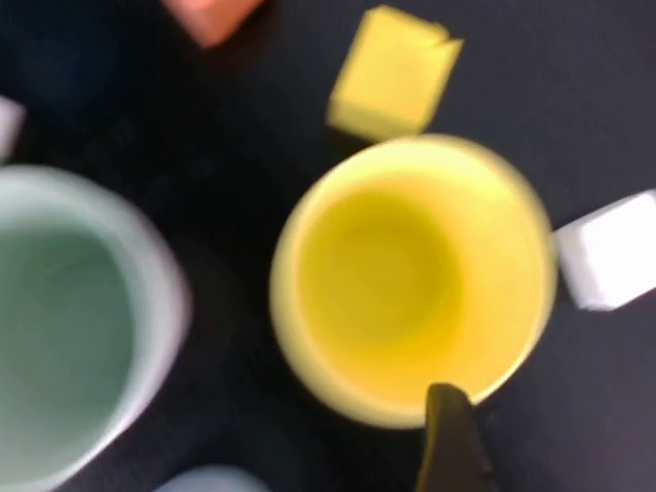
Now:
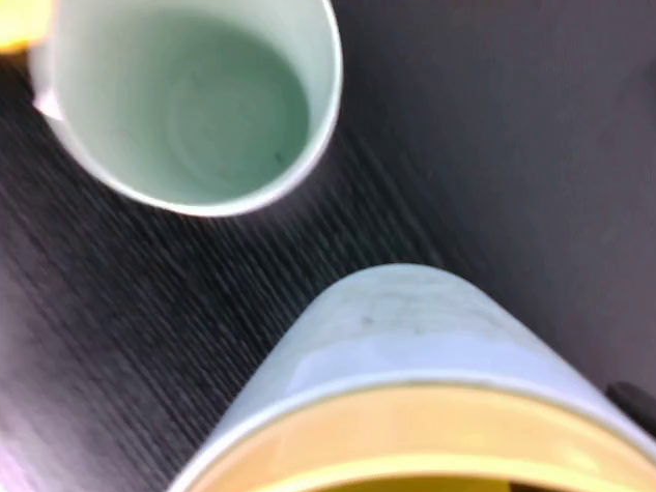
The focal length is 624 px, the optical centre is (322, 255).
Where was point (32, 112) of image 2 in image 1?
out of view
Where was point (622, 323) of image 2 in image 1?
out of view
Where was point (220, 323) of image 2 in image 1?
out of view
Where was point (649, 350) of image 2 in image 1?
out of view
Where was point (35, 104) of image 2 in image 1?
out of view
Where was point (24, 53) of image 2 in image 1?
out of view
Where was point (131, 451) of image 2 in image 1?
out of view
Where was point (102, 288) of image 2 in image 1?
out of view
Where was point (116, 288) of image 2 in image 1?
out of view
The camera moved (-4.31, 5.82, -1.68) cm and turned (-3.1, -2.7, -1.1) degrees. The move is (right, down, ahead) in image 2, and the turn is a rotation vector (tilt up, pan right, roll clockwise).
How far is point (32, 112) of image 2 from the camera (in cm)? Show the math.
Match in image 1: out of view, so can't triangulate
Depth ~ 26.7 cm
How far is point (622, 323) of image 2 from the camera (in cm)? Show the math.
Match in image 1: out of view, so can't triangulate
Depth ~ 27.0 cm
